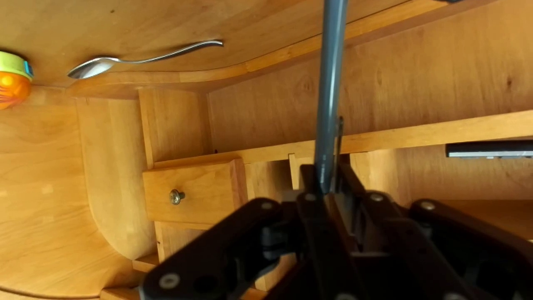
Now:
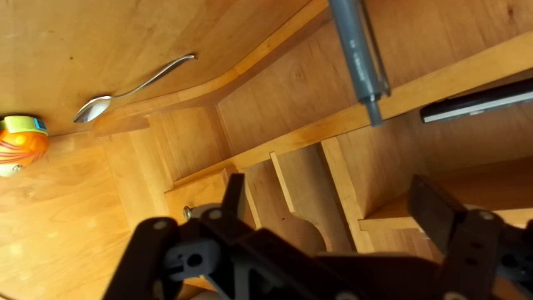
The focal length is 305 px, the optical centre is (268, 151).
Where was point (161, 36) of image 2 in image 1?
[207, 17]
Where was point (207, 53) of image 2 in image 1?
[233, 44]
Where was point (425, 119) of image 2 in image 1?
[450, 154]
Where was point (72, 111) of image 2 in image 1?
[66, 63]
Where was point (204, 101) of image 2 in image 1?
[200, 88]
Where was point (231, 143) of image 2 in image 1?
[214, 135]
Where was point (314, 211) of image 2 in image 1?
hidden
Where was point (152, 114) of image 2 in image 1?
[145, 87]
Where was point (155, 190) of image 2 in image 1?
[122, 166]
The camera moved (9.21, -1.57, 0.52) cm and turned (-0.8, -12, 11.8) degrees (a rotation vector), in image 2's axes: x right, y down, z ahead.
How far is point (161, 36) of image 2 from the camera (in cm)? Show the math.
Same point in image 1: (207, 17)
Lens distortion: small
With the camera's turn undone = (207, 17) rotated by (0.8, 12, -11.8) degrees = (245, 24)
Shift in x = 245 - 161 = 84 px
Pixels from centre = 245 - 268 = -23 px
Depth = (focal length · move right - pixels from centre · move ahead) / shift = (305 · 9.21 - (-23) · 0.52) / 84 = (2809.05 - (-11.96)) / 84 = 2821.01 / 84 = 33.6 cm
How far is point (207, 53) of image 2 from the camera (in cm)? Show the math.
Same point in image 1: (233, 44)
Lens distortion: small
With the camera's turn undone = (233, 44) rotated by (0.8, 12, -11.8) degrees = (275, 43)
Shift in x = 275 - 207 = 68 px
Pixels from centre = 275 - 268 = 7 px
Depth = (focal length · move right - pixels from centre · move ahead) / shift = (305 · 9.21 - 7 · 0.52) / 68 = (2809.05 - 3.64) / 68 = 2805.41 / 68 = 41.3 cm
